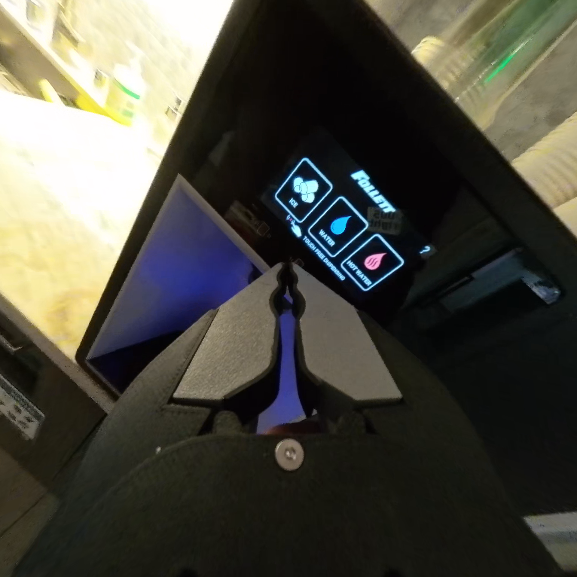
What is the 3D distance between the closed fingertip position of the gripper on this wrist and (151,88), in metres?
0.896

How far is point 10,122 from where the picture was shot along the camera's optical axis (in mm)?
473

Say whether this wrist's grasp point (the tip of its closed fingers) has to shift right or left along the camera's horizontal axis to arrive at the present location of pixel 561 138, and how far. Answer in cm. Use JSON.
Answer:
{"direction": "right", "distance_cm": 30.2}

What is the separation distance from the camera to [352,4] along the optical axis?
0.105m

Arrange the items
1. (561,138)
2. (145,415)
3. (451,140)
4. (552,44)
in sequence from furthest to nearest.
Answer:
(561,138)
(552,44)
(451,140)
(145,415)

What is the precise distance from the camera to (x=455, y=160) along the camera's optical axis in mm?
113

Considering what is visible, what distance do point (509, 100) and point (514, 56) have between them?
0.515 meters

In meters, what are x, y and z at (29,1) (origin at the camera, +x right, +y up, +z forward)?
(-0.757, 0.839, 0.707)

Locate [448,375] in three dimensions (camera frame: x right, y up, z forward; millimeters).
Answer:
(102, -55, 154)

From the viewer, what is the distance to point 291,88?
0.125 meters

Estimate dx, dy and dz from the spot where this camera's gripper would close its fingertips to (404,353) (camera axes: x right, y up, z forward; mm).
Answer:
(38, -35, -75)

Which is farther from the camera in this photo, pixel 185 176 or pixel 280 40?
pixel 185 176

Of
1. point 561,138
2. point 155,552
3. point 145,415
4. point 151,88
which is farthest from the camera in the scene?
point 151,88

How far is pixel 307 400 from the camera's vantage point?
7.6cm

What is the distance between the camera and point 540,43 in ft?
0.598

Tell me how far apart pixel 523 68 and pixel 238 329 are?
297 mm

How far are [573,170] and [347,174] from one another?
304 millimetres

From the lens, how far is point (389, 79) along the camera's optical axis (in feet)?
0.362

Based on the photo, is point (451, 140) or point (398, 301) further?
point (398, 301)

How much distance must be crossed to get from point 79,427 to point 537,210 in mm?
645

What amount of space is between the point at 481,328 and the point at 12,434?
97.7 centimetres

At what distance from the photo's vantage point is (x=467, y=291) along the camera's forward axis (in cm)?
13.3

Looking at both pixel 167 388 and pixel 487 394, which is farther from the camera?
pixel 487 394

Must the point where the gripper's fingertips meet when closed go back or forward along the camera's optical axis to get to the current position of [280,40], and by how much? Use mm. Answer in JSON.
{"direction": "back", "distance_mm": 35}

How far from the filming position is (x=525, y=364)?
0.447ft

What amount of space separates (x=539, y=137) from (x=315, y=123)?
0.722 meters

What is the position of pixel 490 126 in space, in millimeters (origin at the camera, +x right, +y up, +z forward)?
(461, 369, 552)
